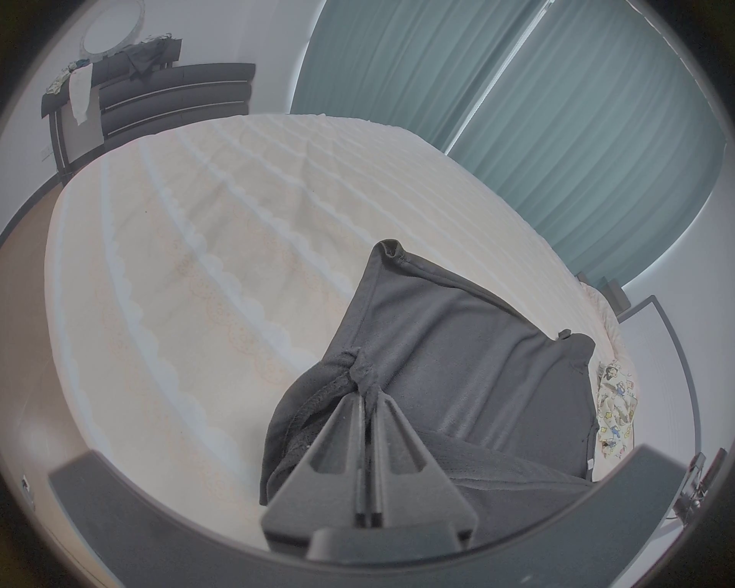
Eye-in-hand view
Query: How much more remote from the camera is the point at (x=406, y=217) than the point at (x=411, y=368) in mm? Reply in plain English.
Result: Close to 146 millimeters.
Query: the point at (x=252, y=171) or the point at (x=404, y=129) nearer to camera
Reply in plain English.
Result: The point at (x=252, y=171) is nearer.
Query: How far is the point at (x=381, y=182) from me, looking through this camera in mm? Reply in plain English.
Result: That's 345 millimeters.
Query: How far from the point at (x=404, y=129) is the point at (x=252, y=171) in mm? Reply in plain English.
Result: Straight line: 1134 millimeters.
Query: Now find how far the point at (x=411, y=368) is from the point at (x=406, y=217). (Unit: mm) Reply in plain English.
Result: Roughly 236 millimeters in a straight line.
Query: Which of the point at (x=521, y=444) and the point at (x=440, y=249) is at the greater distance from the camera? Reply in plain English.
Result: Probably the point at (x=440, y=249).
